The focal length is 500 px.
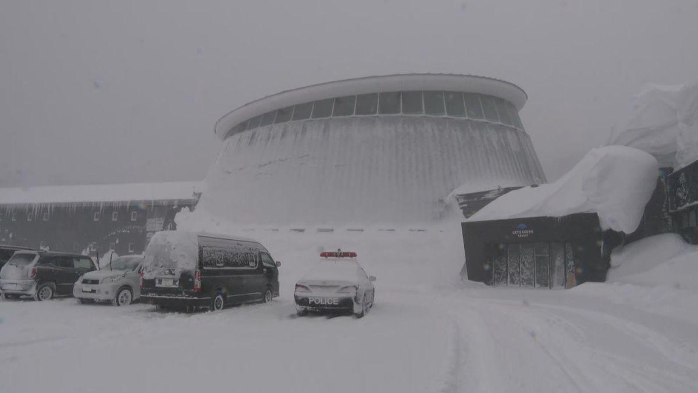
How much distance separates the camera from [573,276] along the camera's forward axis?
20.3 m

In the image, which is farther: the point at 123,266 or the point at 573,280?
the point at 573,280

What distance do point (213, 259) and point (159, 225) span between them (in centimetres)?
4400

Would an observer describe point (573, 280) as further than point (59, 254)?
Yes

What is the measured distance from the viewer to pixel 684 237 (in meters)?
17.5

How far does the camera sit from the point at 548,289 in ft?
66.8

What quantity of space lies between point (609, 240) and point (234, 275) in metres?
14.2

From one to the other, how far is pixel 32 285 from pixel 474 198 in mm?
20473

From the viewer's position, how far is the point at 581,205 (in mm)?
19234

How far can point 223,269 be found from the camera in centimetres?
1278

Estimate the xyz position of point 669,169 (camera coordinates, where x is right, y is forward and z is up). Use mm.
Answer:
(12303, 19328, 1050)

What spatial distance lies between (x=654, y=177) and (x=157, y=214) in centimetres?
4707

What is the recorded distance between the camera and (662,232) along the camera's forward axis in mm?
19016

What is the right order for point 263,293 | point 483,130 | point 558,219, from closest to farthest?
point 263,293, point 558,219, point 483,130

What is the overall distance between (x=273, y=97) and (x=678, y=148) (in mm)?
24812

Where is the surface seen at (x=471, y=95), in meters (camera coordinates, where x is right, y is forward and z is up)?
(8.21, 33.75, 6.75)

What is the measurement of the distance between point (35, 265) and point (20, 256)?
0.66 metres

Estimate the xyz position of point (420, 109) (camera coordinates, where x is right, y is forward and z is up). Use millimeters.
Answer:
(4605, 32250, 5556)

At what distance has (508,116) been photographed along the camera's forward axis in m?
35.2

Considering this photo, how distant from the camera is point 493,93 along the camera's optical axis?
34.6m

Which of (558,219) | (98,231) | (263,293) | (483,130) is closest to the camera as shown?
(263,293)

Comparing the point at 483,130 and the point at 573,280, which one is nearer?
the point at 573,280

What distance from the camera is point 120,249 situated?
53438mm
